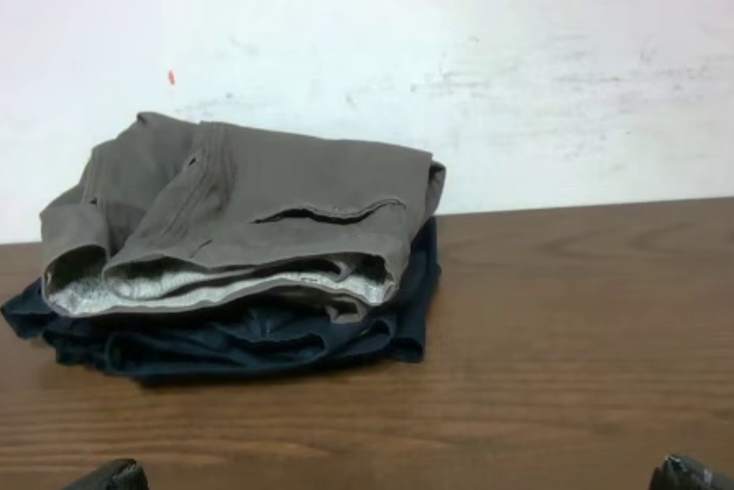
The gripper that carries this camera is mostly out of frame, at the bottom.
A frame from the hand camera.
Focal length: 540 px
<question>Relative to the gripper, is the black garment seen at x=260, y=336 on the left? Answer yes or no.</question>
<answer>Yes</answer>
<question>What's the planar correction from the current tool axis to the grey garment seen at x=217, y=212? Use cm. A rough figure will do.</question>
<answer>In the tool frame, pointing the fingers straight at the grey garment seen at x=217, y=212 calls for a shift of 15 centimetres left and 5 centimetres down.</answer>
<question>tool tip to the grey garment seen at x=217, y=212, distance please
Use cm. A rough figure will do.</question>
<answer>The separation between the fingertips and the grey garment seen at x=217, y=212 measures 37 centimetres.</answer>
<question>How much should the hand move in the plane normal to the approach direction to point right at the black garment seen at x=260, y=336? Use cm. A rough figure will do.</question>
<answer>In the gripper frame, pointing the fingers straight at the black garment seen at x=260, y=336 calls for a shift of 9 centimetres left and 10 centimetres down.</answer>
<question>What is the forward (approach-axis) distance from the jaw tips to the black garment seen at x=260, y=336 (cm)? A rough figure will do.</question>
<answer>The black garment seen at x=260, y=336 lies ahead of the gripper tips, along the gripper axis, by 23 centimetres.</answer>
